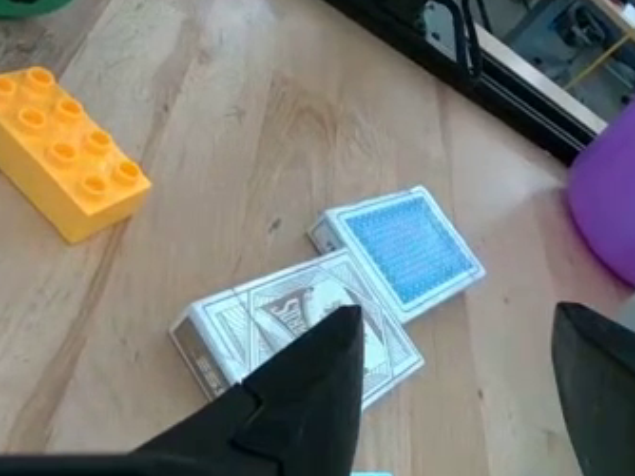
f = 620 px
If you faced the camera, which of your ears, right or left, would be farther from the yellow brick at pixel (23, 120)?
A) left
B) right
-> A
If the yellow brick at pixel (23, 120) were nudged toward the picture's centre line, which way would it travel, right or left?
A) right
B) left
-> A
